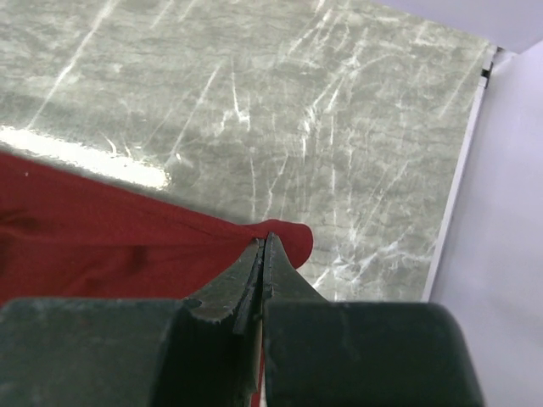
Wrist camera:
In this image, the depth of the surface at <162, 221> is roughly 265 mm.
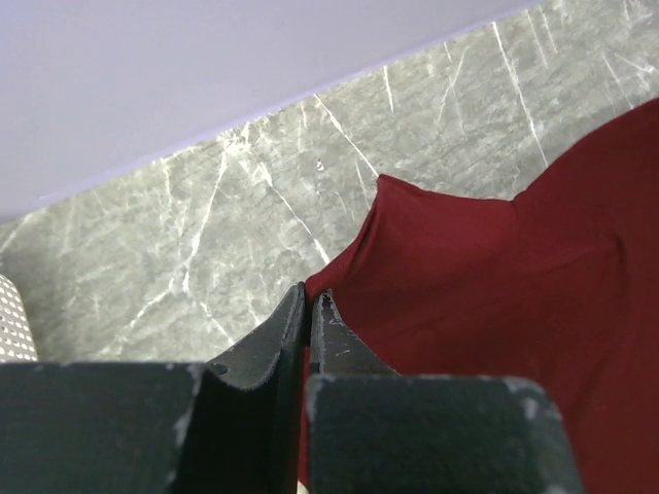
In this image, the depth of the surface at <607, 417> is roughly 324 mm.
